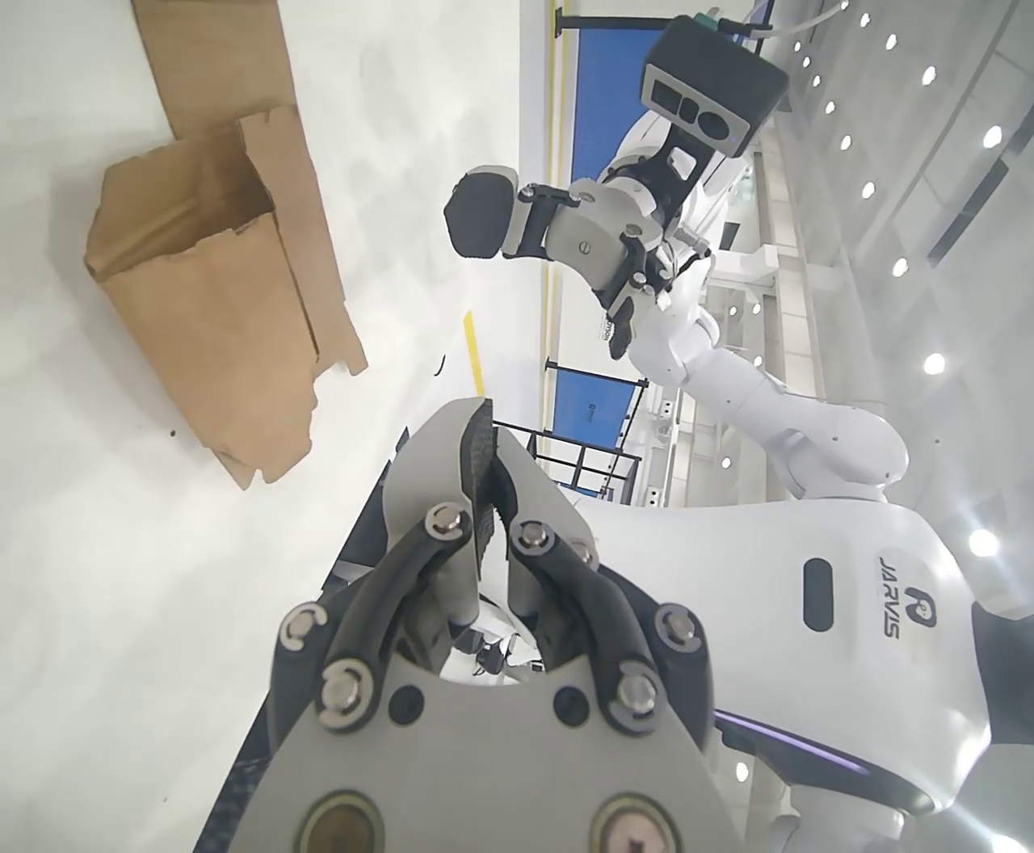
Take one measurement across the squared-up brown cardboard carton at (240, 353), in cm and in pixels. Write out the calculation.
True size ≈ 17.0 cm
Edge pixels: (178, 142), (277, 478)
Size in the image = √((277 − 178)² + (478 − 142)²) = 350 px
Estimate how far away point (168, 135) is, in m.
0.149
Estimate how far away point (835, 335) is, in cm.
444.4
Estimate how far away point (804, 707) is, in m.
0.312
